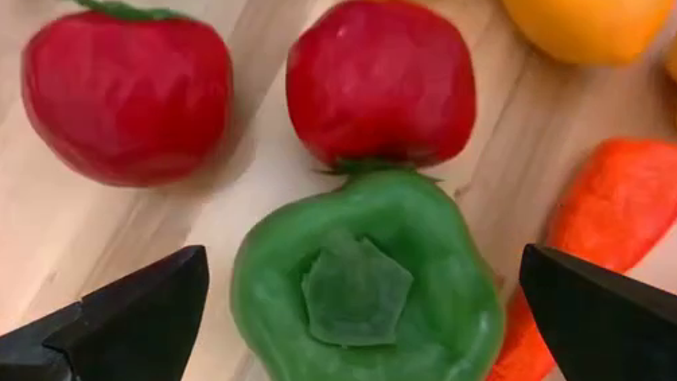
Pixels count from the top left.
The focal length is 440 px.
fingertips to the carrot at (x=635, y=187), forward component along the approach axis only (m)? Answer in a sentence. The carrot at (x=635, y=187) lies ahead of the gripper tips, along the gripper axis, by 0.054 meters.
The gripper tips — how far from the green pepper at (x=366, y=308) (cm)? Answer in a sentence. The straight-line distance between the gripper tips and the green pepper at (x=366, y=308) is 1.3 centimeters.
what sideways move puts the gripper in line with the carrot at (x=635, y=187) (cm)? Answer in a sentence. The left/right gap between the gripper fingers and the carrot at (x=635, y=187) measures 10.5 centimeters to the right.
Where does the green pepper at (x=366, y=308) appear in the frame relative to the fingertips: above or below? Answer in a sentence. In the frame, the green pepper at (x=366, y=308) is below the fingertips.
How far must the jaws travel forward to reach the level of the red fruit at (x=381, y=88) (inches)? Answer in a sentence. Along the tool axis, the red fruit at (x=381, y=88) sits beyond the tool tip by 1.7 inches.
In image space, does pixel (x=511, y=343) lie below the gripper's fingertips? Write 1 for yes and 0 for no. 1.
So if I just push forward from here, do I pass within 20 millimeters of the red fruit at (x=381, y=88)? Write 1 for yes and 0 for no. 0
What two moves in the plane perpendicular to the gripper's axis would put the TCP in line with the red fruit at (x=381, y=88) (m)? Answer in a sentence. The gripper should go 0.007 meters to the right and 0.039 meters up.
